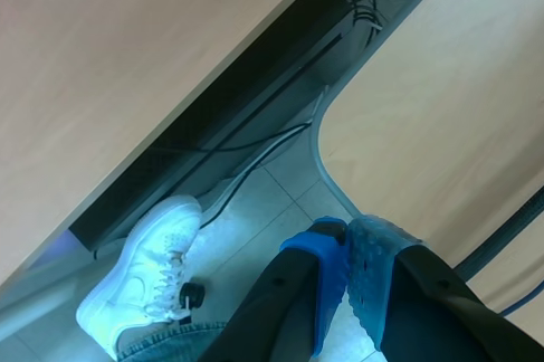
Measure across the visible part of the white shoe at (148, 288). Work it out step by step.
True size ~ 24.9 cm
Opposite edges: (106, 350), (201, 214)
Size in pixels = sqrt((201 - 106)**2 + (350 - 214)**2) = 166 px
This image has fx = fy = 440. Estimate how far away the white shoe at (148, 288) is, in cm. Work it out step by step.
Depth = focal length * true size / size in pixels = 440 * 24.9 / 166 = 66.0 cm
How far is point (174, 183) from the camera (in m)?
0.636
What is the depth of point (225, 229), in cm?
121.1
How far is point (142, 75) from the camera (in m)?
0.396
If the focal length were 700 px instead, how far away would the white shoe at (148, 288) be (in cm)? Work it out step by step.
Depth = focal length * true size / size in pixels = 700 * 24.9 / 166 = 105.0 cm
